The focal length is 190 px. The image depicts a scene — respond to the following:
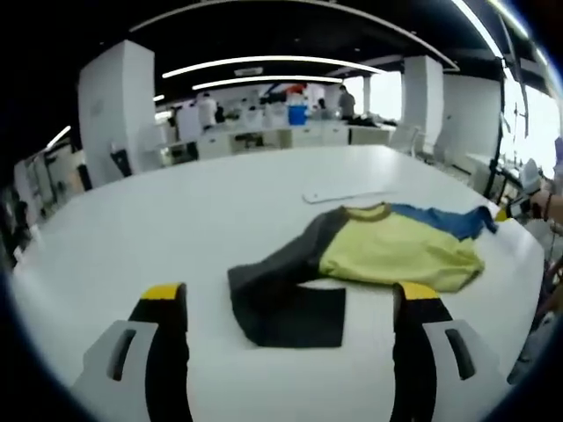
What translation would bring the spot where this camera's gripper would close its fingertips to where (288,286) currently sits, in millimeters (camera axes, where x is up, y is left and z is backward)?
(-57, -4, -111)

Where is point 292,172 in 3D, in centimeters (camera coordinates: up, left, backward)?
(12.1, -1.6, -66.2)

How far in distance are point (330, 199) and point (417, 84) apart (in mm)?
4809

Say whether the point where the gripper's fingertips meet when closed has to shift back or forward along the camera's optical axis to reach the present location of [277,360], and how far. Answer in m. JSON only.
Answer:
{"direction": "forward", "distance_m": 0.030}

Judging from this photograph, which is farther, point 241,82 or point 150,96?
point 241,82

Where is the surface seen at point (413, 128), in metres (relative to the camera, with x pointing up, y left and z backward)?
(1.095, -1.769, -2.023)

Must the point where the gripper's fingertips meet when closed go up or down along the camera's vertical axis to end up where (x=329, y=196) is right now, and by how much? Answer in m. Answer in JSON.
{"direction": "up", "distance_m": 0.077}

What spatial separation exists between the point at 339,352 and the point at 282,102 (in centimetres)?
655.3

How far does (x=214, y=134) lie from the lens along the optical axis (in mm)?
2054

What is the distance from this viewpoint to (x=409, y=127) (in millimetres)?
2045

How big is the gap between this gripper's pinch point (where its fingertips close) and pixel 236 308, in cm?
10.5

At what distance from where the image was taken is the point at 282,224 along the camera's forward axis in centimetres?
38.8

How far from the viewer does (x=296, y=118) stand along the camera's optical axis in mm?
2316

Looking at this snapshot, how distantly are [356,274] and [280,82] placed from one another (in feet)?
22.348

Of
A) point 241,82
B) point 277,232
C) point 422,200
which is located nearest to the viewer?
point 277,232

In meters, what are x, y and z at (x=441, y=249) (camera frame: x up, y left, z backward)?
(-0.076, -0.274, -0.244)

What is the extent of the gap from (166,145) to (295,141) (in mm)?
1655

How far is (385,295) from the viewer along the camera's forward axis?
0.713ft

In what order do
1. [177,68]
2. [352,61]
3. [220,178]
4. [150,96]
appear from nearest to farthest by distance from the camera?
[220,178] < [150,96] < [177,68] < [352,61]

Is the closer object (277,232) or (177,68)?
(277,232)

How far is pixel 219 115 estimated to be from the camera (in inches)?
207.69

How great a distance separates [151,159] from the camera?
2.188 metres

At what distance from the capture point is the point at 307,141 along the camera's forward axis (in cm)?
229.2

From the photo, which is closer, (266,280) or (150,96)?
(266,280)

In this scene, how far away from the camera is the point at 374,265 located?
0.881 ft

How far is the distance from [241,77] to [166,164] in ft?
15.006

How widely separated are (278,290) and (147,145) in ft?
8.749
